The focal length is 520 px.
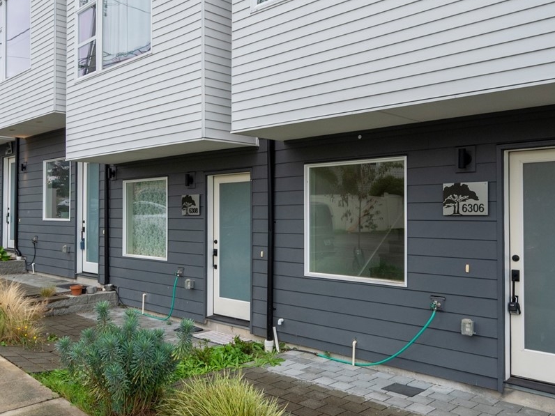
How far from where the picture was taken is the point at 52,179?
10.5 meters

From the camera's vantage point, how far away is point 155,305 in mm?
8053

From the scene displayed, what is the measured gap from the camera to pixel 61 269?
10.1m

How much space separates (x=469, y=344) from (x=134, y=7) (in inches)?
247

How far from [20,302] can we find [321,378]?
162 inches

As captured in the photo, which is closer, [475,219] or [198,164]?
[475,219]

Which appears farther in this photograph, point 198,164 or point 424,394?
point 198,164

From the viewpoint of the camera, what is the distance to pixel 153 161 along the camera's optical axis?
325 inches

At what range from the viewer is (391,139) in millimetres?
5498

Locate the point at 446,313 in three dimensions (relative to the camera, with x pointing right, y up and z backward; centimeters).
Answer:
(155, -99, -506)

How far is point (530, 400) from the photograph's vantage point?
183 inches

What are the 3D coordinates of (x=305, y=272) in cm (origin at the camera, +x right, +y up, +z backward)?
(29, -77, -623)

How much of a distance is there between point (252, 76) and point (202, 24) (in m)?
1.16

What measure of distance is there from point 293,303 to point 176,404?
2.59 metres

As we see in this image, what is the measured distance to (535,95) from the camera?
4.28 meters

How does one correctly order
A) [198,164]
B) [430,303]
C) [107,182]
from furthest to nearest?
[107,182] > [198,164] > [430,303]

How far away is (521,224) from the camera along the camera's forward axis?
15.7 ft

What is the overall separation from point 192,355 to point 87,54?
18.2 feet

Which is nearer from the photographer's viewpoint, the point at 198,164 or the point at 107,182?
the point at 198,164

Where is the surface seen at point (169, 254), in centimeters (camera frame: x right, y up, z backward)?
(-172, -73, -791)

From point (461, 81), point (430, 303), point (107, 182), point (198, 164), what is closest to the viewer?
point (461, 81)

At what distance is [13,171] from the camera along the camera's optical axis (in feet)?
38.9

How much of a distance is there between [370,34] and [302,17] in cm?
89
